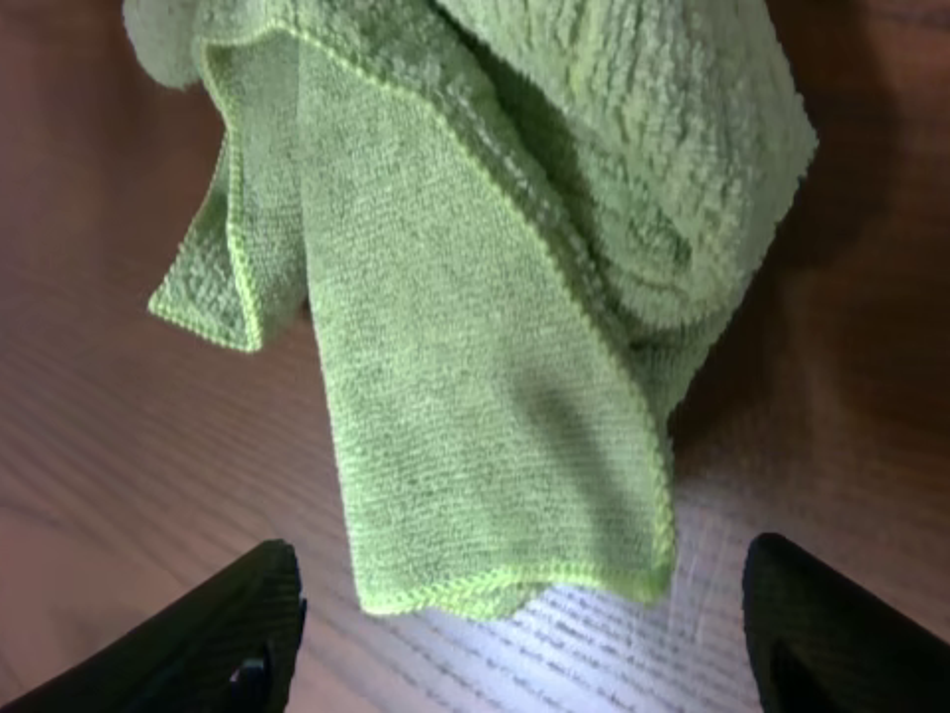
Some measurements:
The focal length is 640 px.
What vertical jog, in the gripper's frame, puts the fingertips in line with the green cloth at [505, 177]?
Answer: 5.4 cm up
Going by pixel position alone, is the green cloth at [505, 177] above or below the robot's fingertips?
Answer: above
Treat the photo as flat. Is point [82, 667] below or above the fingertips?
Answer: below
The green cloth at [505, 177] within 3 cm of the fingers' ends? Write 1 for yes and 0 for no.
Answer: 0
